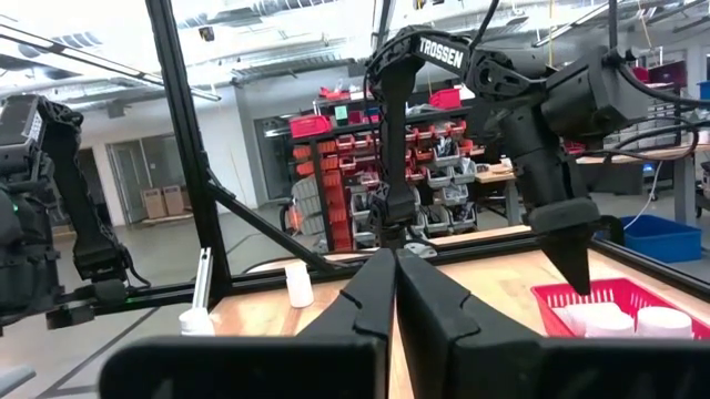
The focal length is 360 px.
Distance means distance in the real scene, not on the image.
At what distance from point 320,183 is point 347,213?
314 mm

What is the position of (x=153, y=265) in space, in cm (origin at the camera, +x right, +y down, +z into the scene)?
(-194.2, 60.9, 340.0)

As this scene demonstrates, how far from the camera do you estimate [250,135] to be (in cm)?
500.9

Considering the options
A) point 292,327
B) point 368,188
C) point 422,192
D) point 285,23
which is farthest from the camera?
point 285,23

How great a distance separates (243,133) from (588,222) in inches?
200.88

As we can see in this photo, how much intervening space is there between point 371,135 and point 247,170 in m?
3.083

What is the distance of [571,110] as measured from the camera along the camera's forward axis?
1.109 ft

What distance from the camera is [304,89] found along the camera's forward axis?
5.010m

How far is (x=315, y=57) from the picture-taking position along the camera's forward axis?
4725mm

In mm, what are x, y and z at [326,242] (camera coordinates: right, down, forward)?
(-237, 321, 2854)

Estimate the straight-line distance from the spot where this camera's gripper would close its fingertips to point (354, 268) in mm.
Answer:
619

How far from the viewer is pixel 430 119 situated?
7.383ft

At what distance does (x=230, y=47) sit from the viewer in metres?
4.489

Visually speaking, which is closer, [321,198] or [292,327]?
[292,327]

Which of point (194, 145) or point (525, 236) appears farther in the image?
point (525, 236)

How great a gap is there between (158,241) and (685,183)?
16.670 ft

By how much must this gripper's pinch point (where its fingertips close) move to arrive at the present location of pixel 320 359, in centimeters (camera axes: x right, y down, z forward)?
(-1.4, -0.3, -7.5)

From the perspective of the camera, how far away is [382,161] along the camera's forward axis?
2.221 ft

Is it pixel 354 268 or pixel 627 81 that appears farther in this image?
pixel 354 268

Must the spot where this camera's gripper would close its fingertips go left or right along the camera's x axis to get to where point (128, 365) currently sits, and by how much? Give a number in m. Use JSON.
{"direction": "left", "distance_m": 0.033}

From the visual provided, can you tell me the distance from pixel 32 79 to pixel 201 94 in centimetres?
181.5

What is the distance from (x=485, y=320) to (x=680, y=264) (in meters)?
3.086

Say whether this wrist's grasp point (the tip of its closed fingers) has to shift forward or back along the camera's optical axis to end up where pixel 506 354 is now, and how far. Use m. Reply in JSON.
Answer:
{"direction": "back", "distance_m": 0.068}

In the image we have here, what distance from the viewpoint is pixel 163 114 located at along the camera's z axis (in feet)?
15.950

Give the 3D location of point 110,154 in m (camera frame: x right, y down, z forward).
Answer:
(-3.356, -0.645, 4.830)

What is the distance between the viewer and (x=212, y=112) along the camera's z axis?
194.04 inches

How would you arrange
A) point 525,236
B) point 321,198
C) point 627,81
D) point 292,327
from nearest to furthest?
point 627,81 < point 292,327 < point 525,236 < point 321,198
